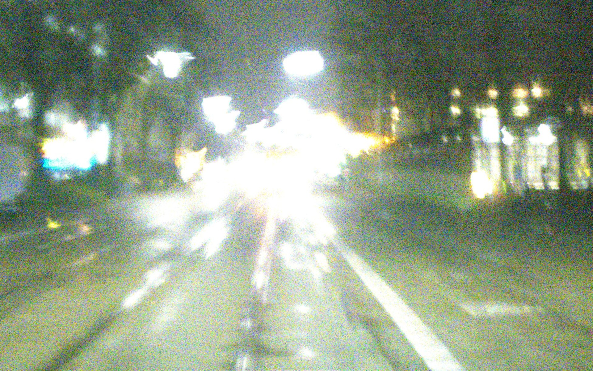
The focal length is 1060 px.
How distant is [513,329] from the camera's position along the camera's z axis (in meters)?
10.2

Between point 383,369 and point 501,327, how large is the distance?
106 inches

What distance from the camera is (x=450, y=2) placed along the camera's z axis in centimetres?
5069

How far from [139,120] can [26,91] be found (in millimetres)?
30024

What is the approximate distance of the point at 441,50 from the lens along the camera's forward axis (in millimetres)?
51456

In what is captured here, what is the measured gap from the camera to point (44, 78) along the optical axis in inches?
1702

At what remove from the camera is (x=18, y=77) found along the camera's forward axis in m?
37.3

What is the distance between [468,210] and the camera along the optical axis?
35.4 metres

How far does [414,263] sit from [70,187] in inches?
1271

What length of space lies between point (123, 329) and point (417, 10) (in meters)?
41.2

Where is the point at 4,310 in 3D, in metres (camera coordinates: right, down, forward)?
(-3.11, 1.38, 11.38)

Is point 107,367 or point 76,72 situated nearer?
point 107,367

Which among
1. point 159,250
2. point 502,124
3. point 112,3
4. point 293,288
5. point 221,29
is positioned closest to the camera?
point 293,288

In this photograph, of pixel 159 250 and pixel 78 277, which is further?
pixel 159 250

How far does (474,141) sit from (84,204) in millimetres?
17066

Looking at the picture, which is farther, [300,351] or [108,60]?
[108,60]

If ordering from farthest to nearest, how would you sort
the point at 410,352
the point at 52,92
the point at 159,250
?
the point at 52,92 → the point at 159,250 → the point at 410,352

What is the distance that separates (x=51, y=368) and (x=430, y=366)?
2980mm

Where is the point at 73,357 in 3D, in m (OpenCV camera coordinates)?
(-1.85, 1.46, 8.84)

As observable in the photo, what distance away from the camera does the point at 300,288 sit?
44.7 ft

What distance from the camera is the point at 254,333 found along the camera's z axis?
1017 cm

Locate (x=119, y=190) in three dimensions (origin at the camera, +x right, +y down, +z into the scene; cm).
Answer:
(-1009, 51, 6103)

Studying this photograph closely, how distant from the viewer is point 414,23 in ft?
162
